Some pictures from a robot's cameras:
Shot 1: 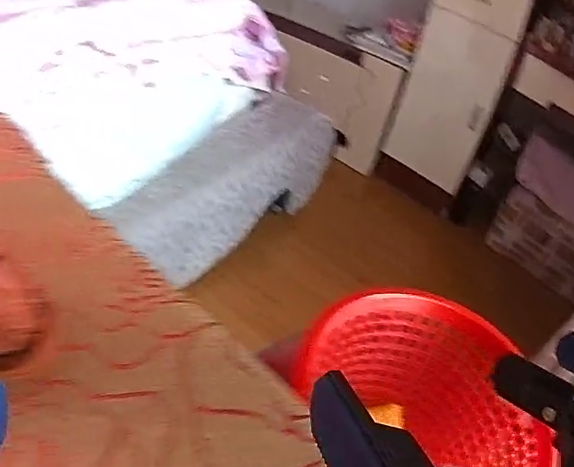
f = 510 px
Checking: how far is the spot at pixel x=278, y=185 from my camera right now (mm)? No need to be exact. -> 1188
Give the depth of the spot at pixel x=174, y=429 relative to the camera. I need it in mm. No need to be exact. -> 198
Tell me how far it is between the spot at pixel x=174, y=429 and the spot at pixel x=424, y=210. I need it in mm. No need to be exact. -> 1529
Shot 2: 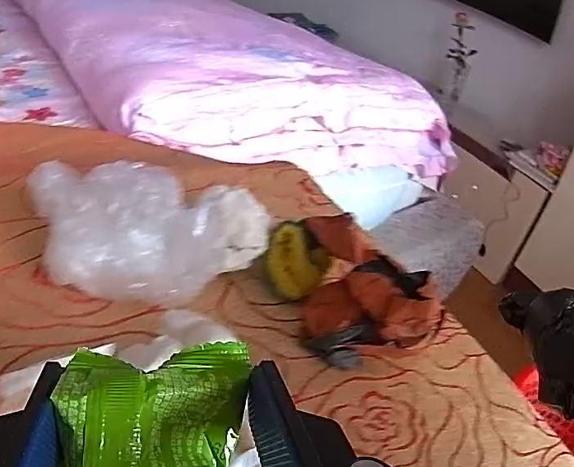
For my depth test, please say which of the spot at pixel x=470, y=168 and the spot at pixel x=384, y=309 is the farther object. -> spot at pixel x=470, y=168
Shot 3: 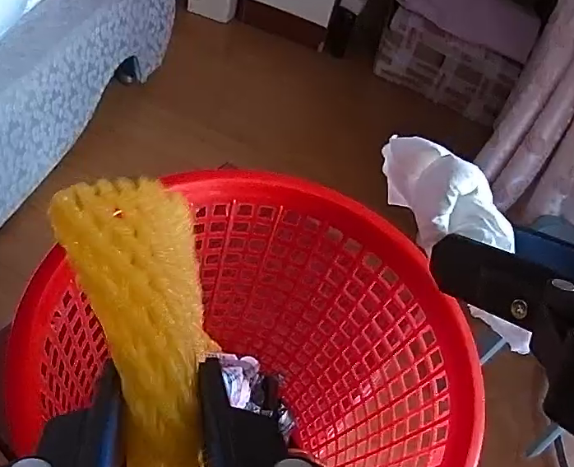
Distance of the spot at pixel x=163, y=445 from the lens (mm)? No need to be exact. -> 100
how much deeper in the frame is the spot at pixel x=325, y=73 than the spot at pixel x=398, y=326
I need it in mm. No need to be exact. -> 1116
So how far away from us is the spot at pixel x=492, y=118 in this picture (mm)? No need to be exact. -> 1422
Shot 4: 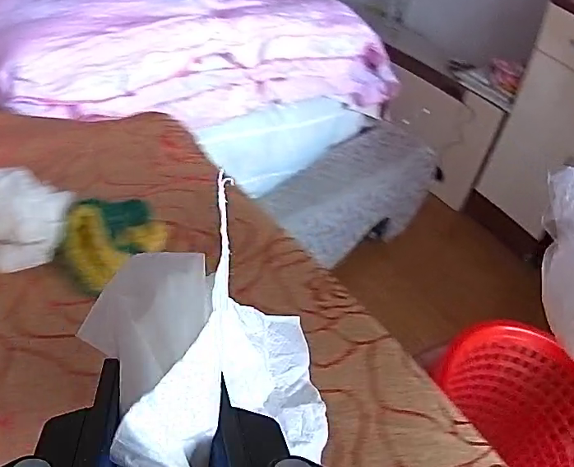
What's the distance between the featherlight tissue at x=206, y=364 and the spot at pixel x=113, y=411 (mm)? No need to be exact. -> 20
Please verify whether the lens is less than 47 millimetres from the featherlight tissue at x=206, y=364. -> no
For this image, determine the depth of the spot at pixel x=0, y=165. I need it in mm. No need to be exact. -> 308
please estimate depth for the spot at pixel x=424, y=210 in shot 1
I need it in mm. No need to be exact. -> 1633
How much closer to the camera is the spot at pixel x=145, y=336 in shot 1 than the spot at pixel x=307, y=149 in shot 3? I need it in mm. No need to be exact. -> 917
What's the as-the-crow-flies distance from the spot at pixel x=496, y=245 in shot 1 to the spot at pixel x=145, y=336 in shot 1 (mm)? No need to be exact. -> 1534
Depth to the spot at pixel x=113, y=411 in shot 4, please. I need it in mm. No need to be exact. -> 87
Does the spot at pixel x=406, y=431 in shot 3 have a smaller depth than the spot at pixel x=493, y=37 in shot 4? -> yes
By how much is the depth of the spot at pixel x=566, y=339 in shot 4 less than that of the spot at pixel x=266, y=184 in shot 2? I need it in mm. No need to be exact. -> 252
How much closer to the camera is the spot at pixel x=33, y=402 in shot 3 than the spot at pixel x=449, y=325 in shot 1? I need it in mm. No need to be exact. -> 231
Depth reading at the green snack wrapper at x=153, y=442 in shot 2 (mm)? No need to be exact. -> 98
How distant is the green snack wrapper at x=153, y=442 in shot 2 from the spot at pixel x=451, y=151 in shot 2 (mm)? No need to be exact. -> 1300
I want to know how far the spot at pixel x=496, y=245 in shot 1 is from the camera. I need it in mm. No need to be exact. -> 1564
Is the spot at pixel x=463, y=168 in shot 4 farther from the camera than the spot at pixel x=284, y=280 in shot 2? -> yes
